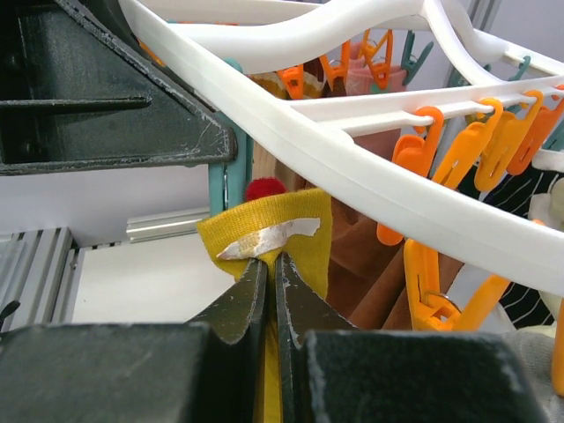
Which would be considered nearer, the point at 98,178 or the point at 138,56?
the point at 138,56

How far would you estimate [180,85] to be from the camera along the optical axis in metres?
0.126

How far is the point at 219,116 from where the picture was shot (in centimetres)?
12.8

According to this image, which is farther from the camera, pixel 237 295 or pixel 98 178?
pixel 98 178

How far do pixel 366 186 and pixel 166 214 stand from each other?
22.85 inches

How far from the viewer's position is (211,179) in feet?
0.436

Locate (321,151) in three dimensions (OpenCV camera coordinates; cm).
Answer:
(1.2, -1.9, 10.3)

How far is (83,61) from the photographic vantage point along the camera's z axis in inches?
4.80

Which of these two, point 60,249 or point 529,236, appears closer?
point 529,236

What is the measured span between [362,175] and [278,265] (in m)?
0.046

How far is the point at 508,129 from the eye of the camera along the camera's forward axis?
0.700ft

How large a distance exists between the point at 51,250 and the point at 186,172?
0.263 metres

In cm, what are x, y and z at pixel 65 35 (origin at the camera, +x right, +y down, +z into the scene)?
(-7.6, -6.3, 12.0)

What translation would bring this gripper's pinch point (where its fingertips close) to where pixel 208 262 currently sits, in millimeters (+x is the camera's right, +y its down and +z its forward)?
(-118, 59, 424)

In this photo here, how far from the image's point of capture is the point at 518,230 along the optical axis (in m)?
0.090

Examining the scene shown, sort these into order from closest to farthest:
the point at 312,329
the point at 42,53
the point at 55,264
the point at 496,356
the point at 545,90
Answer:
the point at 496,356 < the point at 312,329 < the point at 42,53 < the point at 545,90 < the point at 55,264

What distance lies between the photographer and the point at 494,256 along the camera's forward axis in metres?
0.093

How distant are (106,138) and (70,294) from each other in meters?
0.502

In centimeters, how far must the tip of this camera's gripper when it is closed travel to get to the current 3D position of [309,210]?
2.8

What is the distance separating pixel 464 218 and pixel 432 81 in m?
0.614

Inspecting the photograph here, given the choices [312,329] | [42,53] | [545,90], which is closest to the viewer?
[312,329]

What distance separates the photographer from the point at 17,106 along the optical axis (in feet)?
0.379

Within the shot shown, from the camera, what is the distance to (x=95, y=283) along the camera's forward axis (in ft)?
1.749

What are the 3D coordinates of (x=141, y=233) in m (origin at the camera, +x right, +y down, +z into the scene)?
(-0.246, 0.032, 0.601)

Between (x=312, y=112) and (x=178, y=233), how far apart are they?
54.2cm

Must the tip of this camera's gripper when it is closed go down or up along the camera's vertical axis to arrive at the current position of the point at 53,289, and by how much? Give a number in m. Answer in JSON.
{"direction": "down", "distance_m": 0.095}

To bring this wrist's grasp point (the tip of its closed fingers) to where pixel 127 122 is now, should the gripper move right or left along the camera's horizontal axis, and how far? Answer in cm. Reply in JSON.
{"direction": "left", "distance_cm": 5.3}
